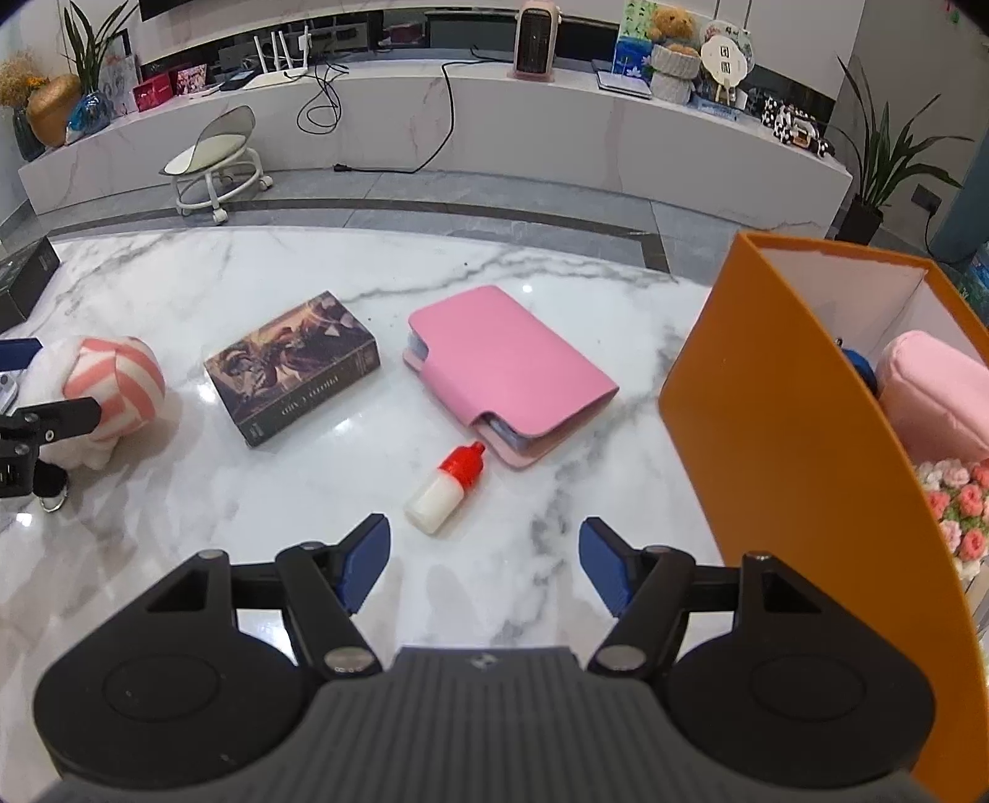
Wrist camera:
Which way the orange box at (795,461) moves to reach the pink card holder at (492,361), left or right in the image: left.
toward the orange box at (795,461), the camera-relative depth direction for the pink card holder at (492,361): closer
